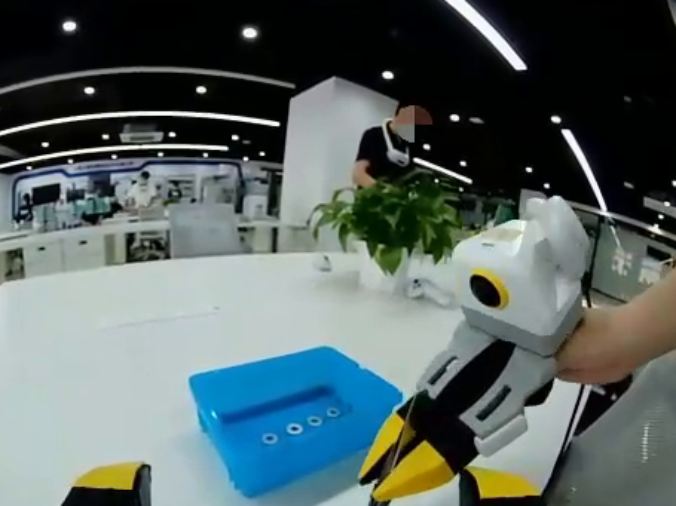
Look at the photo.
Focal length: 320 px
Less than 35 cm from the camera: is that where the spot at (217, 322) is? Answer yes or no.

No

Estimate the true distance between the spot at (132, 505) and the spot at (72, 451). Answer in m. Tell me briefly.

The estimated distance from the spot at (72, 451) to the spot at (132, 505) is 0.238 m.

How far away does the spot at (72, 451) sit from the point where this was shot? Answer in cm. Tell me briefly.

In camera coordinates, the spot at (72, 451) has a depth of 16.3 cm.

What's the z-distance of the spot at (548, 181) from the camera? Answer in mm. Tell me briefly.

Measured from the camera, the spot at (548, 181) is 4508 mm away.

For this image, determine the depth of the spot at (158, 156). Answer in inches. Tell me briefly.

Looking through the camera, the spot at (158, 156) is about 181.7 in away.

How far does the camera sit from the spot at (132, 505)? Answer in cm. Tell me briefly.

In camera coordinates, the spot at (132, 505) has a depth of 5.1 cm.

